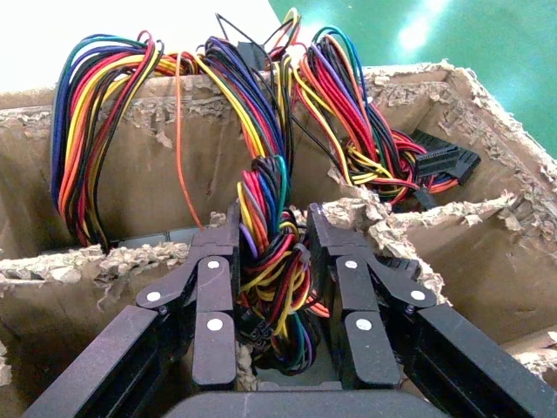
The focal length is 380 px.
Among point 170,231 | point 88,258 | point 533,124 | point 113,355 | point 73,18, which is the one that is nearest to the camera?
point 113,355

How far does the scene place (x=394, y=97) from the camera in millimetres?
242

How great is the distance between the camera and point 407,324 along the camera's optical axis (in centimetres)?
9.3

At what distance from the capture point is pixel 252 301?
0.15 metres

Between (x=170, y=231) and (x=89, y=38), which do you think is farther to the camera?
(x=170, y=231)

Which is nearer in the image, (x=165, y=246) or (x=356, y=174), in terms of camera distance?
(x=165, y=246)

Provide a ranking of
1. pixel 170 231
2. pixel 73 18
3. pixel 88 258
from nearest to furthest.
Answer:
pixel 88 258
pixel 170 231
pixel 73 18

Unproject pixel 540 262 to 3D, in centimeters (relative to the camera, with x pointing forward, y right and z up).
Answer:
(21.6, 14.2, -2.9)

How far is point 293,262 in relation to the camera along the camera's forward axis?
5.54 inches

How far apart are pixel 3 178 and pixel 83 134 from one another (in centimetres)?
5.2

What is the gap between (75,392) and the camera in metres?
0.07

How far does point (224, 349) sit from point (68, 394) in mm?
30

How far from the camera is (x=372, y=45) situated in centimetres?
181.2

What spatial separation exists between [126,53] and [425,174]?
175 mm

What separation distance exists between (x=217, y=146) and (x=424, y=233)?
0.12 meters

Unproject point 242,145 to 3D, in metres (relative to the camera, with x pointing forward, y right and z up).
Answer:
(0.224, -0.022, 0.037)

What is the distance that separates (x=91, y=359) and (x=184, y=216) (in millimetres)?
178

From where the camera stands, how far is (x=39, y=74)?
494 millimetres

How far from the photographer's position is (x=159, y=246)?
0.505 feet

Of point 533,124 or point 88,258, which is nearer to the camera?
point 88,258

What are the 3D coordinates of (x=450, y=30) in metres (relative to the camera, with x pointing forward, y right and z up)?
(2.049, 0.891, 0.928)

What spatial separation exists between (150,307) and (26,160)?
0.453ft

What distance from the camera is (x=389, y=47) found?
1829mm
